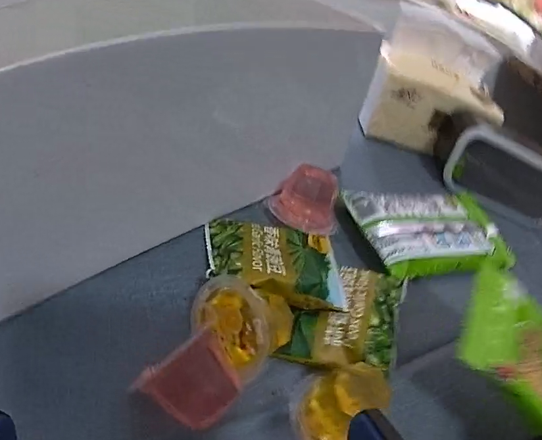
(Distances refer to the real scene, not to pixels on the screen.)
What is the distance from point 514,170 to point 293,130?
230 mm

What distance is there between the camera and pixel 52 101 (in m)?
0.120

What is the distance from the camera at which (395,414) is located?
0.579ft

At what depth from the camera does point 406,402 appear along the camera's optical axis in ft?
0.601

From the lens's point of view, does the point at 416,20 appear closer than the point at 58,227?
No

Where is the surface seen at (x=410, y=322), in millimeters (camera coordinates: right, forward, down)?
(84, 222, 56)

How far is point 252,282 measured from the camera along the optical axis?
0.599 feet

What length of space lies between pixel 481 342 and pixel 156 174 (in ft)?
0.524

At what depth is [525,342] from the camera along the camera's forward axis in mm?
153

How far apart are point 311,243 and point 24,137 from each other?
165mm

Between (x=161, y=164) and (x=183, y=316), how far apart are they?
0.073 meters

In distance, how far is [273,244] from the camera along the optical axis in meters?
0.214

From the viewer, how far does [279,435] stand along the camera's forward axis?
156 millimetres

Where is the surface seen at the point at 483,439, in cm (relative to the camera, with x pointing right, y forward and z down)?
(12.4, 17.7, 10.9)

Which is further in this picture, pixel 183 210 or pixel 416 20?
pixel 416 20

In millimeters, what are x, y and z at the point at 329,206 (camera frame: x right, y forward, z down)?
(37, 255, -9)

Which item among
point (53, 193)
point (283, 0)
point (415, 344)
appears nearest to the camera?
point (53, 193)

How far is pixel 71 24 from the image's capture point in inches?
10.98

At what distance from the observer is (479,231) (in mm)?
292

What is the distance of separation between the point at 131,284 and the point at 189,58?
4.50 inches

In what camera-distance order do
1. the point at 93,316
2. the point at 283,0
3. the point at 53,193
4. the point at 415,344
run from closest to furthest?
the point at 53,193 → the point at 93,316 → the point at 415,344 → the point at 283,0

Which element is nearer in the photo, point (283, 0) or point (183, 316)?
point (183, 316)

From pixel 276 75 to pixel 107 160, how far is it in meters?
0.097
